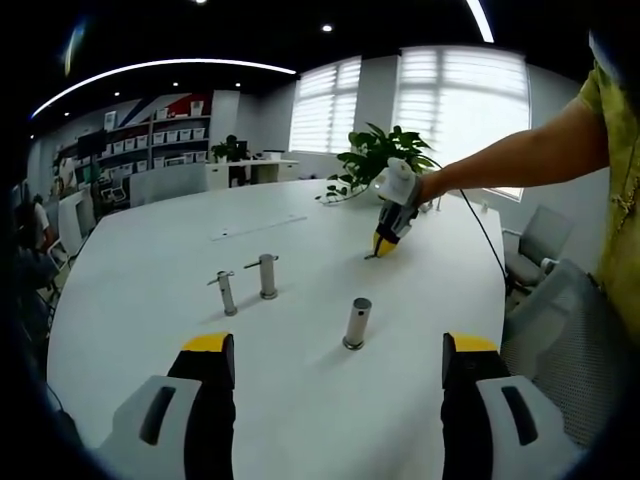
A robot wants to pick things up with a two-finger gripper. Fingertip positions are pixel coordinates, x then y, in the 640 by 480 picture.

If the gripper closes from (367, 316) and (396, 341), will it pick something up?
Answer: No

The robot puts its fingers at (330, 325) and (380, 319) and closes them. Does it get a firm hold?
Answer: Yes

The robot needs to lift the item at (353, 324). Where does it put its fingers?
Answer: [[339, 320], [375, 328]]

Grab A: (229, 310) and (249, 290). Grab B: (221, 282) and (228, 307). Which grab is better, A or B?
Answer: B

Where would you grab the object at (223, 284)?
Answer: [[203, 295], [248, 292]]

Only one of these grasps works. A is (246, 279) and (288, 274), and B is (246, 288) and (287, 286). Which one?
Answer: A

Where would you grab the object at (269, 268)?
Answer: [[252, 285], [280, 267]]

